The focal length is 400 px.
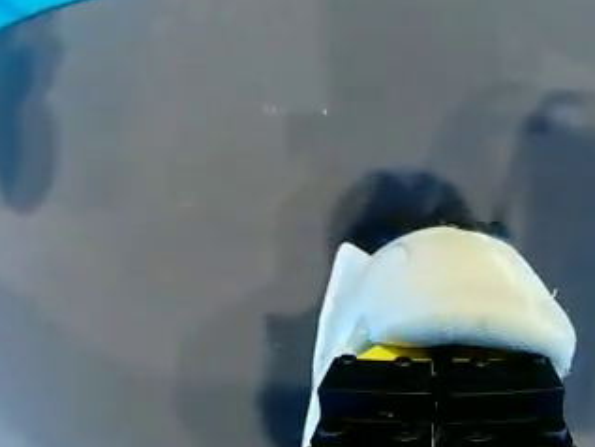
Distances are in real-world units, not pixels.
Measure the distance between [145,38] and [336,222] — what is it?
6.34 inches

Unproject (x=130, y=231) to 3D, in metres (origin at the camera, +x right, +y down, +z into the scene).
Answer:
(-0.096, 0.007, 0.209)

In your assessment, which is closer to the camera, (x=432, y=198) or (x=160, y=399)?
(x=432, y=198)

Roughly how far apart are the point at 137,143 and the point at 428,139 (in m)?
0.160

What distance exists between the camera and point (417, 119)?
183 millimetres

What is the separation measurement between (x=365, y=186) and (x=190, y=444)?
179mm

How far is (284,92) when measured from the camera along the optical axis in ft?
0.641

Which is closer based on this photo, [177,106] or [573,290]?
[573,290]

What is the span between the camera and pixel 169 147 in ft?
0.675

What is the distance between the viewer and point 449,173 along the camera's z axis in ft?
0.590

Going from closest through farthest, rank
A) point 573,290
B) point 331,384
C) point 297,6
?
point 331,384, point 573,290, point 297,6

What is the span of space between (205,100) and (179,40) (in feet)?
0.147

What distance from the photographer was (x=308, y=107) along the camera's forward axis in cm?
19.3

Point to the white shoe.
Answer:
(445, 284)

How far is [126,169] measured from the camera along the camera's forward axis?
211mm

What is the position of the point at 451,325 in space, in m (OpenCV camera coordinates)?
(0.036, 0.026, 0.089)

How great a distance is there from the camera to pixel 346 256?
0.586ft

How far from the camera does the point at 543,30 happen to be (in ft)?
0.563
